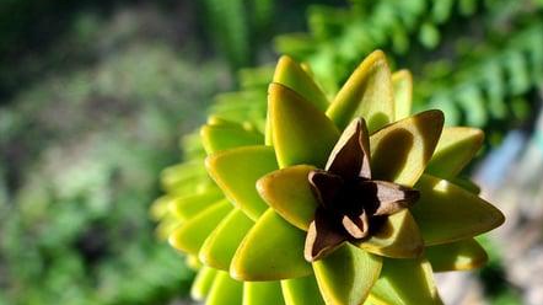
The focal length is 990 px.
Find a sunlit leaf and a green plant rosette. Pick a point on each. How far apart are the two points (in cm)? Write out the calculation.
Sunlit leaf: pixel (270, 251), depth ≈ 23.6 cm
Green plant rosette: pixel (283, 215), depth ≈ 23.7 cm
Offset in the image plane ≈ 0.9 cm
Depth offset = 23.7 - 23.6 = 0.1 cm
Total distance = sqrt(offset in the image plane^2 + depth offset^2) = sqrt(0.9^2 + 0.1^2) = 0.9 cm
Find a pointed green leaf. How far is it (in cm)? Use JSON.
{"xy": [451, 212], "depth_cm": 24.2}
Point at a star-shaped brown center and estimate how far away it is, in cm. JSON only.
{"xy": [350, 196], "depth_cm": 24.8}
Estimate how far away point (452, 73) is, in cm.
36.9
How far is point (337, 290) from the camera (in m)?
0.23
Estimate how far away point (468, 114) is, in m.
0.36
